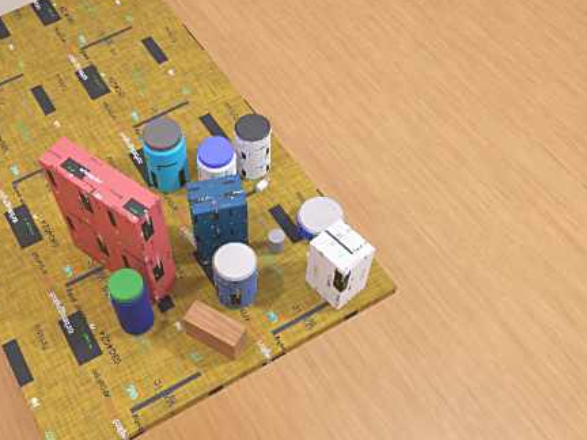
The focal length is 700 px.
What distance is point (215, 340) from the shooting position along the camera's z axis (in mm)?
1136

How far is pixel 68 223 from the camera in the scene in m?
1.20

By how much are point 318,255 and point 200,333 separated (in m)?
0.23

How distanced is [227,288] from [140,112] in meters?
0.51

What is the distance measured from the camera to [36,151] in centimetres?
139.6

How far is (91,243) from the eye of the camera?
1.20 meters

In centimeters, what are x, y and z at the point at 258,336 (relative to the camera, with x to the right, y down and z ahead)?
(-5.9, 19.8, 119.3)

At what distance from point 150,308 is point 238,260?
170 millimetres

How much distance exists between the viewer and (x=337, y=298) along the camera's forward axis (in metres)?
1.19

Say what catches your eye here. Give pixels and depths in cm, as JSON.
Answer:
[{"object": "can", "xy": [318, 216], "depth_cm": 129.1}, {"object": "box", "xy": [339, 264], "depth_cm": 112.6}, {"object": "jar", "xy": [131, 302], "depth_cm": 108.4}]

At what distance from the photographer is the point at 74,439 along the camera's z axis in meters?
1.08

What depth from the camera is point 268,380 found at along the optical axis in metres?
2.05

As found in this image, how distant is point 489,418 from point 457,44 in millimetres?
1475

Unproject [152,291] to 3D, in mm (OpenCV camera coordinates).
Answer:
(-239, 121, 1175)

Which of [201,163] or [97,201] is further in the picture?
[201,163]

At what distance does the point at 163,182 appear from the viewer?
132.0 cm
